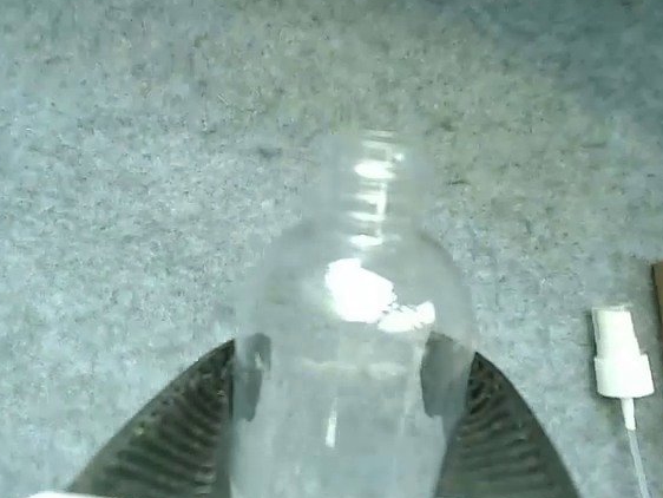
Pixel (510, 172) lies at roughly 26 centimeters from the camera.
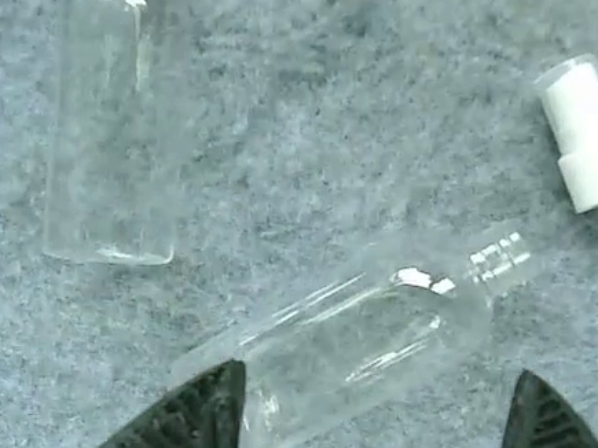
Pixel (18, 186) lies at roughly 24 centimeters from the camera.
